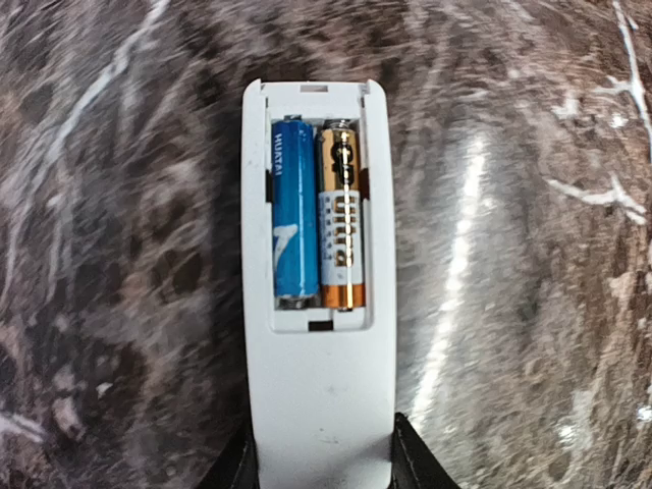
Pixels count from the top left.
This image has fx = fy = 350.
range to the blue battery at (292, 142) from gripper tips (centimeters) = 8
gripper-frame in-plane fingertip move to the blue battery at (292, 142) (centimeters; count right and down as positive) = (-1, -8)
